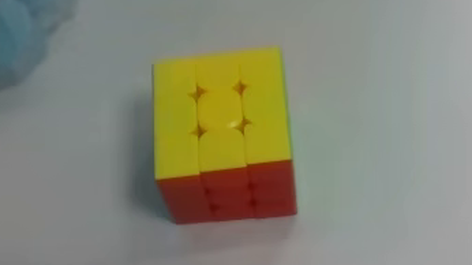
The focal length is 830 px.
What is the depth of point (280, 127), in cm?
24.9
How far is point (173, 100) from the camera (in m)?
0.257
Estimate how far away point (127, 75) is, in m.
0.312
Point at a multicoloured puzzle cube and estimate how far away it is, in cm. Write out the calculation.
Location: (223, 127)
Edge pixels: (213, 54), (228, 219)
Size in the image = √((228 − 213)² + (219 − 54)²) = 166 px
Physical size ≈ 5.5 cm
Depth = focal length × physical size / size in the image = 830 × 5.5 / 166 = 27.5 cm
